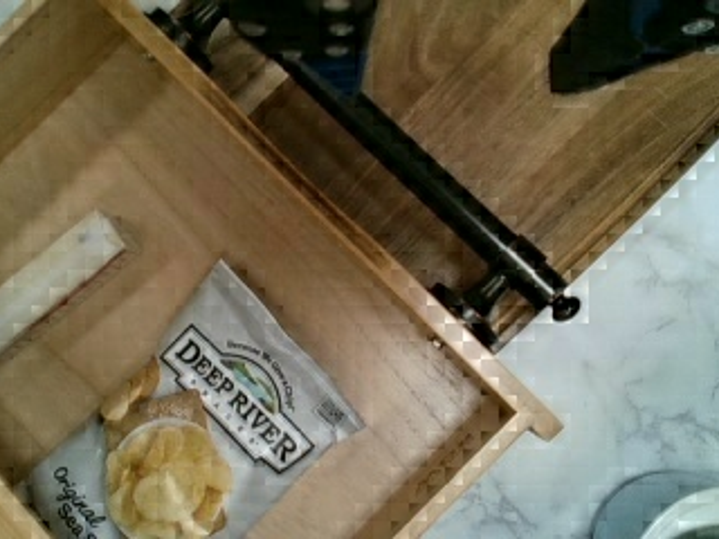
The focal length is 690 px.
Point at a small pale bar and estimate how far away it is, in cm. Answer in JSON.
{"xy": [37, 290], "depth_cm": 41.9}
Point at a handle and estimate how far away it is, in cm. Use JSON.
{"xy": [430, 196], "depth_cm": 38.0}
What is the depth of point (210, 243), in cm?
45.3
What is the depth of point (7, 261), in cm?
46.2
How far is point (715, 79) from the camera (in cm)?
44.0
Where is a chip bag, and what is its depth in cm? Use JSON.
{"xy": [216, 427], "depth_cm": 39.8}
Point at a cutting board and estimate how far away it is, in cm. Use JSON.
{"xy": [551, 169], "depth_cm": 44.4}
